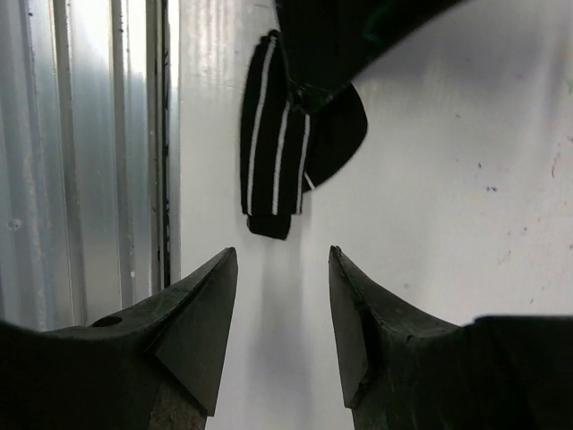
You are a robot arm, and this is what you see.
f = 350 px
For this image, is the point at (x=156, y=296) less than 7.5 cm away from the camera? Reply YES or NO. NO
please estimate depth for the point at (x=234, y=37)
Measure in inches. I'd say 7.3 in.
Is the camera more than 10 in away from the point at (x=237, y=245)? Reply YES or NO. NO
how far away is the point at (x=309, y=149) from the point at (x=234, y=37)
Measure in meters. Approximately 0.071 m.
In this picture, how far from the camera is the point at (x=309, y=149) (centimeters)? It's 18.6 cm away.
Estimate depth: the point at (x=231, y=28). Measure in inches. Its depth is about 7.2 in.
